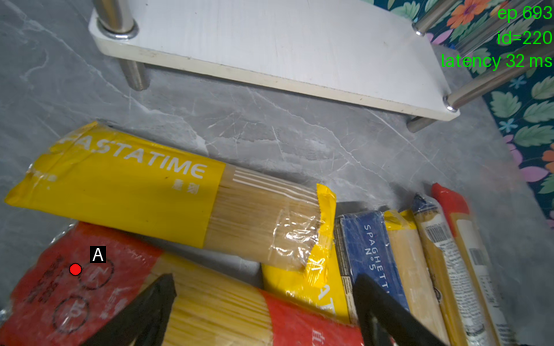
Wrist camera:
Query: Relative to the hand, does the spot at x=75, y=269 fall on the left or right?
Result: left
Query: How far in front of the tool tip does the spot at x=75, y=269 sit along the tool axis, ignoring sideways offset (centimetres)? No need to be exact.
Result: 4 cm
